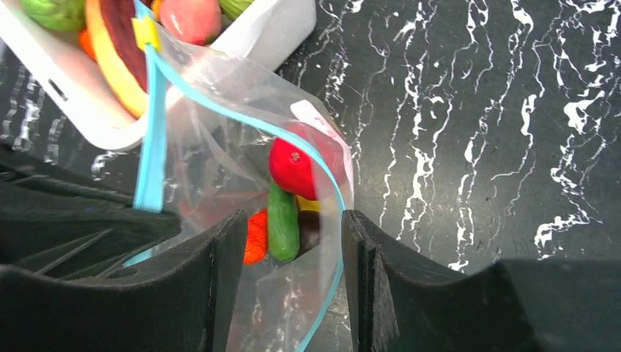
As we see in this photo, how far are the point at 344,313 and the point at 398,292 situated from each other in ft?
1.175

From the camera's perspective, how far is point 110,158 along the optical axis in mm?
471

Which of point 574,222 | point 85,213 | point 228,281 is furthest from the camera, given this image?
point 574,222

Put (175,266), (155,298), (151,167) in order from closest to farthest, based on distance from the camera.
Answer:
1. (155,298)
2. (175,266)
3. (151,167)

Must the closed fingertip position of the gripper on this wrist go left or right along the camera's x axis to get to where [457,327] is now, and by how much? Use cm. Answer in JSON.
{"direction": "right", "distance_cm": 2.9}

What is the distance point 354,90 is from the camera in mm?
423

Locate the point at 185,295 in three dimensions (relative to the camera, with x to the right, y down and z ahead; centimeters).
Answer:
(-2.8, 2.6, 7.0)

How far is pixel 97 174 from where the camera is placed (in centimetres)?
47.1

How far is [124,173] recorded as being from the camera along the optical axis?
1.522 ft

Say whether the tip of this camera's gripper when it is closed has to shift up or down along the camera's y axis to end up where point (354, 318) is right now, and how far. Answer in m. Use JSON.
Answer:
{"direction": "down", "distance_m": 0.032}

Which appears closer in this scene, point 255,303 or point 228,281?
point 228,281

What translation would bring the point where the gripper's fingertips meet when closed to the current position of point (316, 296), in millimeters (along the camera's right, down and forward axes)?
(15, 130, 248)

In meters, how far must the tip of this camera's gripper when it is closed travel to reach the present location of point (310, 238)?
0.164

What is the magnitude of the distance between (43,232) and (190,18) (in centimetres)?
30.7

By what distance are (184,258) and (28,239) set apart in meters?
0.100

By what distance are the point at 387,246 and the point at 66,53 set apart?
461mm

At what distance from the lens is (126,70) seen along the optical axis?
38.1 cm

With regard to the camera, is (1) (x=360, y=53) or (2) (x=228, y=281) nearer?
(2) (x=228, y=281)

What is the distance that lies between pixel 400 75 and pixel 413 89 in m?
0.026

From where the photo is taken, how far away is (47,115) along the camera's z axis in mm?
499

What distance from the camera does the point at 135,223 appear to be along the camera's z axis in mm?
160

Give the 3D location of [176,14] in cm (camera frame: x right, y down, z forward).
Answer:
(-15.6, -19.0, 36.4)

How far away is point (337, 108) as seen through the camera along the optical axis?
1.392 feet

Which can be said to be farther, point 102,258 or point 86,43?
point 86,43

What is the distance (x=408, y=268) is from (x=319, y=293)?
34.0 centimetres

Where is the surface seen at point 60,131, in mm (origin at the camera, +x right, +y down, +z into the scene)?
(-392, -74, 492)

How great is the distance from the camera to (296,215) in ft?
1.014
